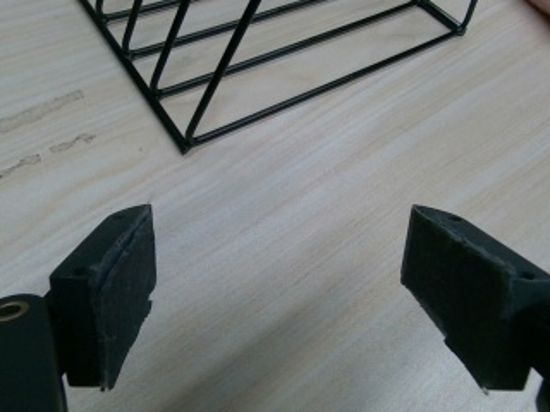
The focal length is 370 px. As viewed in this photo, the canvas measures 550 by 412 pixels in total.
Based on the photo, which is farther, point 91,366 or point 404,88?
point 404,88

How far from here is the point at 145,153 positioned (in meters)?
0.158

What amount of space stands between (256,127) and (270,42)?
2.53 inches

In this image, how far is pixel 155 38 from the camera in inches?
7.70

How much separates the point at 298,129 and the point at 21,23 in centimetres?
15.6

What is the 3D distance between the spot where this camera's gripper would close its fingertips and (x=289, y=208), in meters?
0.044

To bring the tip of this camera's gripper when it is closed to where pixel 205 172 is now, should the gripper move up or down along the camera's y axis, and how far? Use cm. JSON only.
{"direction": "up", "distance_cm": 2.2}

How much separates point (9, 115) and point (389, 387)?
0.617ft

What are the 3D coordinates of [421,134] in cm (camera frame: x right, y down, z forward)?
(7.2, -3.5, 19.1)

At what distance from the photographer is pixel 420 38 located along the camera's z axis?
23.0 centimetres

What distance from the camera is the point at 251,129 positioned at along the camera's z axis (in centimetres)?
17.5

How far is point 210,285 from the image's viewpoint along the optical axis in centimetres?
13.5

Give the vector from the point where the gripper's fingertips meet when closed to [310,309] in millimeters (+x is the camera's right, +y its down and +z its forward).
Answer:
(11, 30, 24)

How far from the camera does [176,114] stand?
0.564 ft

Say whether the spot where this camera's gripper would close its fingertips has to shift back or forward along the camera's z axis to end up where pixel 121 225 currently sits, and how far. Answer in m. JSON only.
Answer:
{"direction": "back", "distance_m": 0.033}

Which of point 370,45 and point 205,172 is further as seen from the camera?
point 370,45

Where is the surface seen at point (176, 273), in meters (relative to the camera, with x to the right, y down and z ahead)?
(-0.037, 0.025, 0.135)

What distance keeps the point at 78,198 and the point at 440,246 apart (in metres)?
0.129

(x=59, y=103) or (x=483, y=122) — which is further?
(x=483, y=122)

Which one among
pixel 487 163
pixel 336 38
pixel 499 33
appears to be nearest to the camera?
pixel 487 163

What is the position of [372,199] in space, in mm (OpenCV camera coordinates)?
(42, -3, 166)

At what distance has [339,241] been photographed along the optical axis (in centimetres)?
15.3

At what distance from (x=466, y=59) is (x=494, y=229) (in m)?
0.114

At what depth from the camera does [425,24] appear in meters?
0.238

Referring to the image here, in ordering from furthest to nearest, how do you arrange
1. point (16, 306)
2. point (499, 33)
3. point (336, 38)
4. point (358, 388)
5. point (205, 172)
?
point (499, 33) > point (336, 38) > point (205, 172) > point (358, 388) > point (16, 306)

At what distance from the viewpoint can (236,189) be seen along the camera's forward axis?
0.515ft

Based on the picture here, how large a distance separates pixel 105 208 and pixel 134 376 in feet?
0.210
